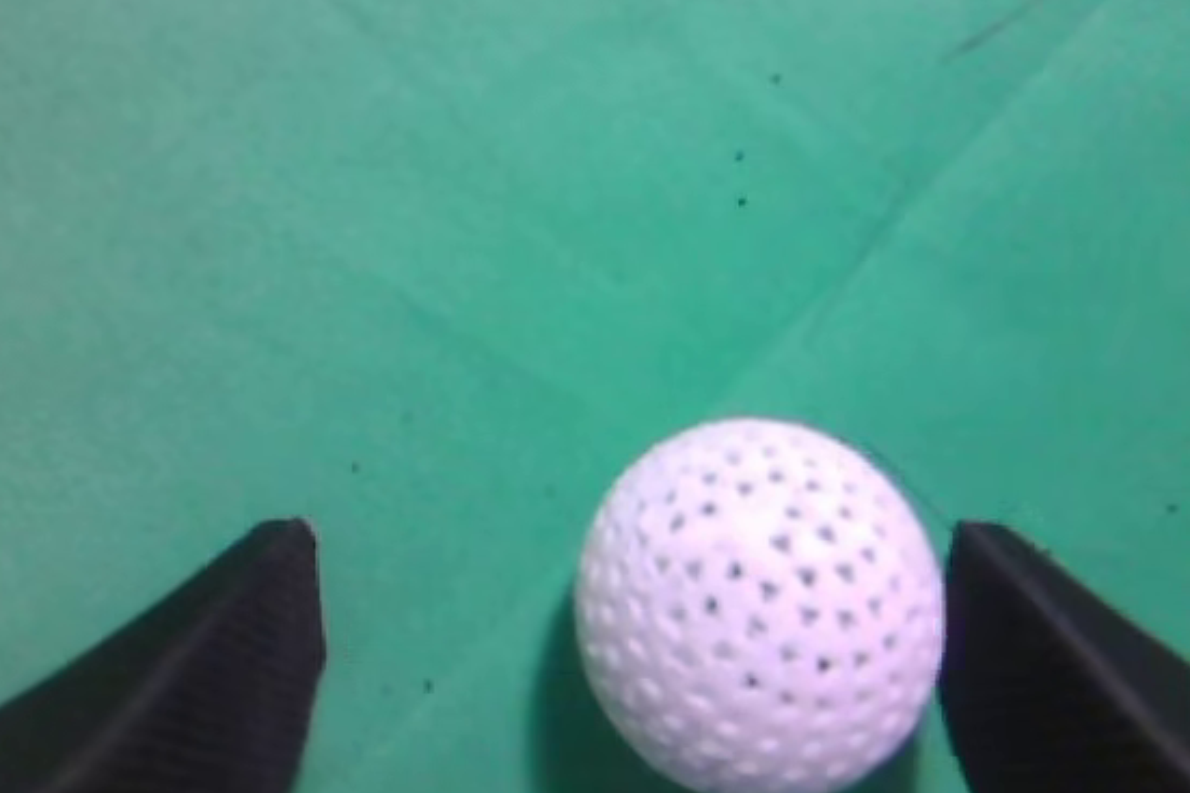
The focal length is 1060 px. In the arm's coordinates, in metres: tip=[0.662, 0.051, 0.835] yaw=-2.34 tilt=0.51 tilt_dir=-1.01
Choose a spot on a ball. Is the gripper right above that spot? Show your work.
Ball: pixel (763, 610)
Spot straight below the gripper: (640, 603)
Offset right in the image ≈ 0.009 m
Offset up in the image ≈ 0.002 m
Image right, in the arm's axes = (cos(yaw), sin(yaw)) = (cos(-2.34), sin(-2.34)) = (-0.696, -0.718)
Image up, in the arm's axes = (-sin(yaw), cos(yaw)) = (0.718, -0.696)
Move = offset right × image right + offset up × image up = 0.009 × (-0.696, -0.718) + 0.002 × (0.718, -0.696) = (-0.005, -0.008) m
Target = tip + move = (0.662, 0.051) + (-0.005, -0.008) = (0.657, 0.043) m
Length of the move = √((-0.005)² + (-0.008)²) = 0.009 m
Lined up (within 0.02 m)? 0.009 < 0.02, so yes
